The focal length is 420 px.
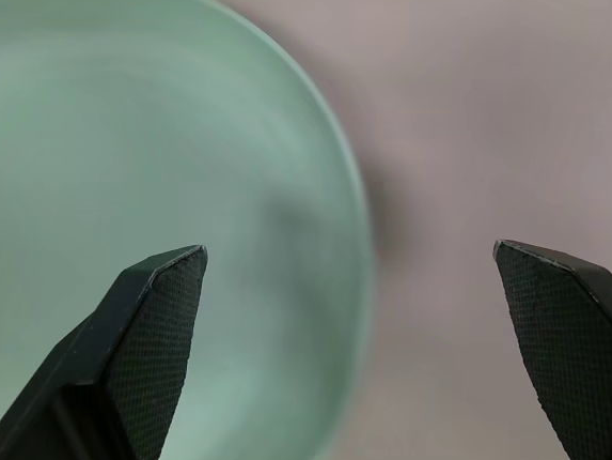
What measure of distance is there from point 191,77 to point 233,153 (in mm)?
33

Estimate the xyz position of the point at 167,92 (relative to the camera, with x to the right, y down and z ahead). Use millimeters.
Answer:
(-50, -49, 151)

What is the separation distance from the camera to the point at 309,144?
0.472 ft

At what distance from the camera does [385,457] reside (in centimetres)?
11.2

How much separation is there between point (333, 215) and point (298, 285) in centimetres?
2.5

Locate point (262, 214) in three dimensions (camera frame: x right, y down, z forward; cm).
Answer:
(-1.4, -0.5, 14.1)

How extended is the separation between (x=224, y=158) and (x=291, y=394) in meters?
0.080

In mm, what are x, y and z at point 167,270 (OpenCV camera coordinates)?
(-26, 7, 79)

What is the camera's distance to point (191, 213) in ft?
0.466

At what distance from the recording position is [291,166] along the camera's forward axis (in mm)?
143

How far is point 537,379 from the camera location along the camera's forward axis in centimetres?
8.3

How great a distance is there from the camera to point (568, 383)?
7.3 cm

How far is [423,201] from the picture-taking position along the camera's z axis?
0.135 m

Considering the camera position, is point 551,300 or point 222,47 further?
point 222,47

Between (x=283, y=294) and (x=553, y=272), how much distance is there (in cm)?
7.8

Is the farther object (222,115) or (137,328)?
(222,115)

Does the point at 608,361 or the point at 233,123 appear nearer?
the point at 608,361

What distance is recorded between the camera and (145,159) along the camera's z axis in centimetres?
14.7

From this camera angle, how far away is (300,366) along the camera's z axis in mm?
127

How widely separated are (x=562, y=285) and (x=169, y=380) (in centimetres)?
7.4
